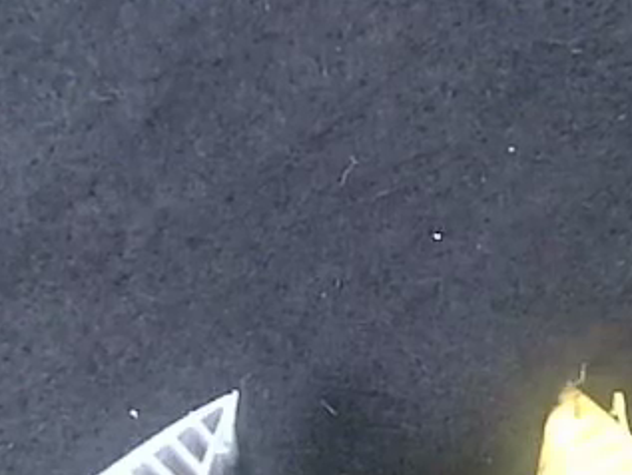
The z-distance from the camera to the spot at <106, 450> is 5.8 in.
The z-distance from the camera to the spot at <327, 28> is 5.7 in.
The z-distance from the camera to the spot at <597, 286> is 5.8 in.
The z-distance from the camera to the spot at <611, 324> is 5.9 in.
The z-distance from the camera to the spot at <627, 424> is 5.9 in.
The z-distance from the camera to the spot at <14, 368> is 5.8 in.
